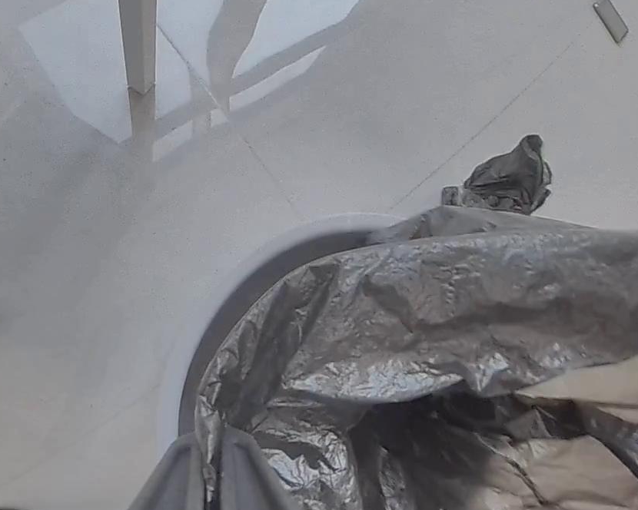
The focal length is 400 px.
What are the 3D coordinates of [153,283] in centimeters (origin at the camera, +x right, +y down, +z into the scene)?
(-17.5, 3.2, 40.0)

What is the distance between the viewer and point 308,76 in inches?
19.75

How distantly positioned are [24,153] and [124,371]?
27.0cm

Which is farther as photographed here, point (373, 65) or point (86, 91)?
point (373, 65)

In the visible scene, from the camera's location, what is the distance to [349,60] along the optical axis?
530mm

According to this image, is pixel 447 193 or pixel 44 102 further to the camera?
pixel 447 193

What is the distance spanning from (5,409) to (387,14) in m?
0.745

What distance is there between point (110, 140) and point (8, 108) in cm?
13.4

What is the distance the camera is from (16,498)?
1.030 feet

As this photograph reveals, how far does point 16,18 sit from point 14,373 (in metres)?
0.441

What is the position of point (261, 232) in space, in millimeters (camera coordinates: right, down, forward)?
(-65, -26, 455)

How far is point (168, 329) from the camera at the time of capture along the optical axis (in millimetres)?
403

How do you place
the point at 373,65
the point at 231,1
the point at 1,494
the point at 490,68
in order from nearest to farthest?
the point at 1,494
the point at 231,1
the point at 373,65
the point at 490,68

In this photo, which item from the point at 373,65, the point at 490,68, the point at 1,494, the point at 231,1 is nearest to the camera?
the point at 1,494

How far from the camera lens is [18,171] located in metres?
0.345

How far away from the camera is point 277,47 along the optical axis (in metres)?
0.489

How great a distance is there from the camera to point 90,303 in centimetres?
37.0

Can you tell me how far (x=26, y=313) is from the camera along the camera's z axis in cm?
34.0

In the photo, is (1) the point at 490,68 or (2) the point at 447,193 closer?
(2) the point at 447,193

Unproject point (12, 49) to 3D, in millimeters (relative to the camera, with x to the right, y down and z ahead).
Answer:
(-357, -254, 347)

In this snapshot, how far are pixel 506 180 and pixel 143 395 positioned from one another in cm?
46.1

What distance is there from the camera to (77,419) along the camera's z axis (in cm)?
35.3

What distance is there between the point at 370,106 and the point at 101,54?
35.8cm
